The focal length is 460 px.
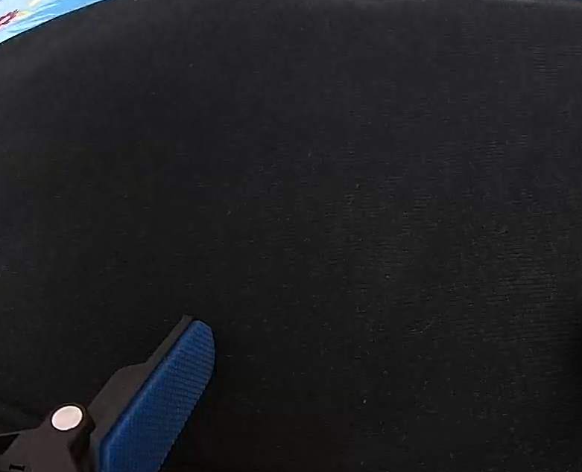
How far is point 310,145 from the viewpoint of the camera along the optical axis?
0.139 meters

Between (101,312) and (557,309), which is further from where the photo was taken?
(101,312)

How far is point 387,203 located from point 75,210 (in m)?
0.105

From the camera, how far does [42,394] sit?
0.118 metres

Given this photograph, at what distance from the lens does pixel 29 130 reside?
17.6 cm

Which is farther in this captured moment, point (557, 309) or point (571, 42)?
point (571, 42)

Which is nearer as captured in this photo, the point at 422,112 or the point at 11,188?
the point at 422,112

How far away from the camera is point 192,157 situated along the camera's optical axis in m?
0.146

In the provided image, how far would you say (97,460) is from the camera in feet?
0.221

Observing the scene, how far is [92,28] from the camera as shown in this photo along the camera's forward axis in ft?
0.644

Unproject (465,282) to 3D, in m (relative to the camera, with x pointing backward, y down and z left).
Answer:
(-0.110, 0.012, -0.043)

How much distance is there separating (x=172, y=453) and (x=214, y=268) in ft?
0.168

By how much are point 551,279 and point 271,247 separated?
0.075 metres

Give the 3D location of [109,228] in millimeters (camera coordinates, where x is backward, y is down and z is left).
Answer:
(-141, -1, 60)

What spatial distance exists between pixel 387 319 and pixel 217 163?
0.071m

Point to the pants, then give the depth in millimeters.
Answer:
[402, 161], 130 millimeters

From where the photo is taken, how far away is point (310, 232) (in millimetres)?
126

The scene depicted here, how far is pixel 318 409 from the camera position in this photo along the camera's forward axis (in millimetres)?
103
